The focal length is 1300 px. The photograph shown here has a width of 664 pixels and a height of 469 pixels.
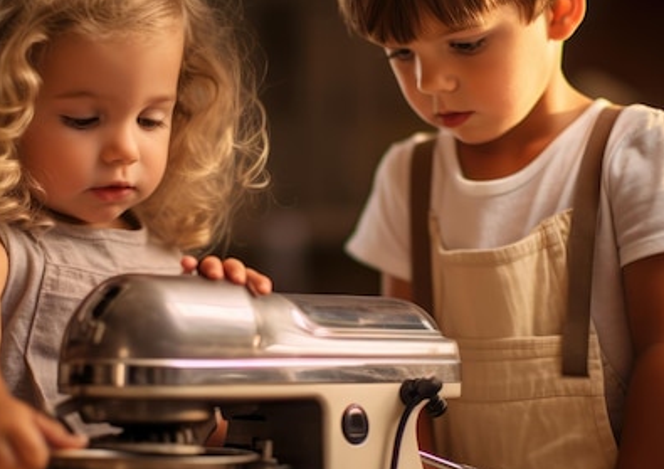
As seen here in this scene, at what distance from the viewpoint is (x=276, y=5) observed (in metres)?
3.97

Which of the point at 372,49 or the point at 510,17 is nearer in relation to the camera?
the point at 510,17

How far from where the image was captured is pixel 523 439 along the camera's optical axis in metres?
1.12

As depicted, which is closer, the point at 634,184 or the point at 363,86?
the point at 634,184

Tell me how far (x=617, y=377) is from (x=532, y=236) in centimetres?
14

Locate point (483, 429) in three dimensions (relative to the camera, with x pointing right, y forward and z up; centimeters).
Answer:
(13, 113, -17)

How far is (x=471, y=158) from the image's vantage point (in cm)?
126

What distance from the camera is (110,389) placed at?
30.2 inches

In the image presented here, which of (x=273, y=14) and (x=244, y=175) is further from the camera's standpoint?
(x=273, y=14)

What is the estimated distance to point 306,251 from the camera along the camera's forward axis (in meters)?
3.89

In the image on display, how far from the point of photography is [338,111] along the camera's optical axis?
153 inches

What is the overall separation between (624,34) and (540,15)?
8.60 feet

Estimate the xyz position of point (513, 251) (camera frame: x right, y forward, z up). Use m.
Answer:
(0.16, 1.14, -0.01)

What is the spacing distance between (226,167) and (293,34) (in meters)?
2.76

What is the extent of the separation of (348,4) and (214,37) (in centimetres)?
12

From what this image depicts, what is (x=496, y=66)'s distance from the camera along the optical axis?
111 cm

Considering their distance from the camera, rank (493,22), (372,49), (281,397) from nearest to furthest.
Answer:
(281,397), (493,22), (372,49)

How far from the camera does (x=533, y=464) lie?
1119mm

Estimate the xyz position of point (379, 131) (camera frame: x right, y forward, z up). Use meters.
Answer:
(0.14, 3.87, 0.30)

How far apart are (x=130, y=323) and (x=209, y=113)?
438mm

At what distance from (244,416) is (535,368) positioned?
309mm

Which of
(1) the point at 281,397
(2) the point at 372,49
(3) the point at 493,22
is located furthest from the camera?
(2) the point at 372,49

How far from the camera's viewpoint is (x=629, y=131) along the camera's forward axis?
3.77 feet
